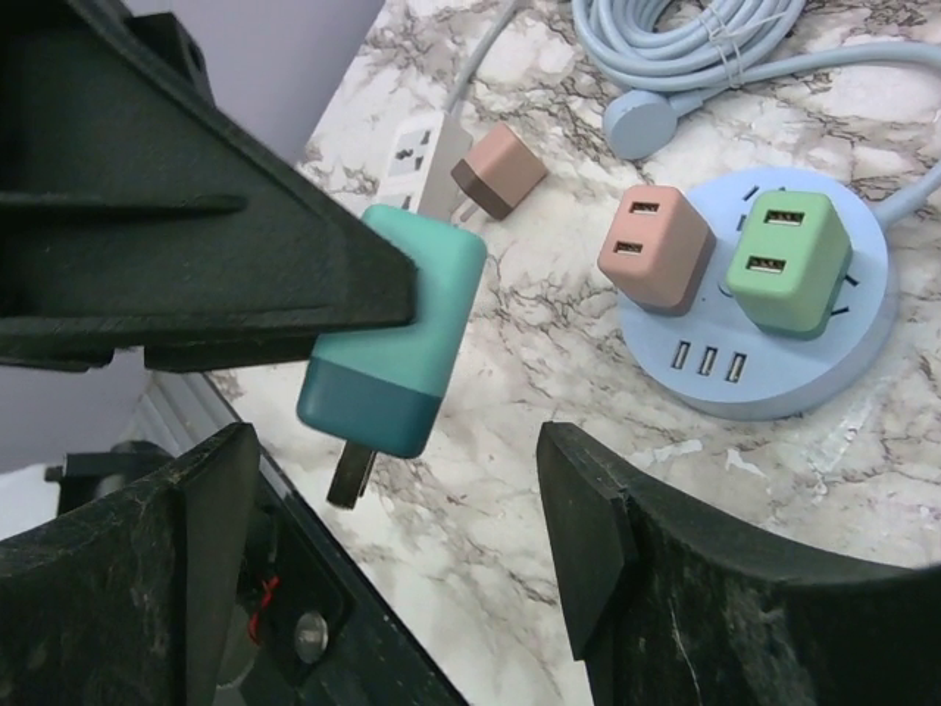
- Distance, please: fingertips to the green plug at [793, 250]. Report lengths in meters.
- Around 0.156 metres.
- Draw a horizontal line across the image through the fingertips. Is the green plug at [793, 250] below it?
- No.
